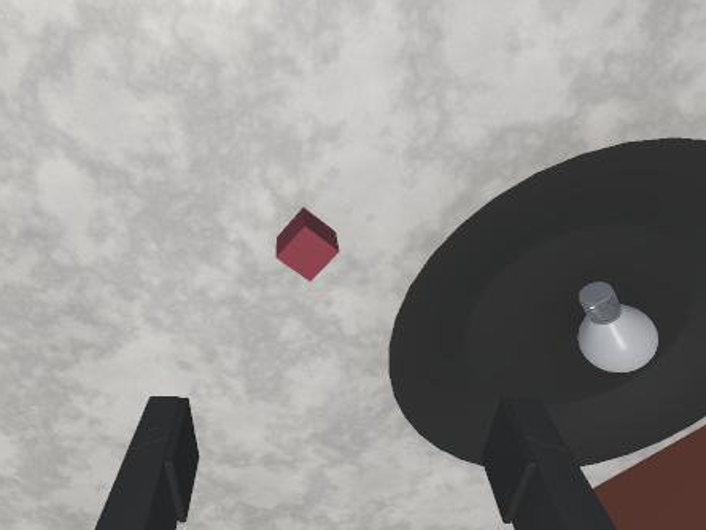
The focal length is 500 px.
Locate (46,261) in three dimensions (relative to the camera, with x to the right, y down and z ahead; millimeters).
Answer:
(-168, -2, 261)

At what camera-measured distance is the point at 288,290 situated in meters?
0.288

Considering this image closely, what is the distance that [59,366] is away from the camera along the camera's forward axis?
29.7 cm

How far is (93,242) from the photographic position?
25.9cm

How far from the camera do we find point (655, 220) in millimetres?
287

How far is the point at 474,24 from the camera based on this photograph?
0.762 feet

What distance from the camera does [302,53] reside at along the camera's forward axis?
22.8 cm

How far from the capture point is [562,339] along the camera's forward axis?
1.067 feet

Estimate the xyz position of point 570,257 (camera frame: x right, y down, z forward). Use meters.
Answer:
(0.119, -0.003, 0.294)

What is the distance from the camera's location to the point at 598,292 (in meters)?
0.283
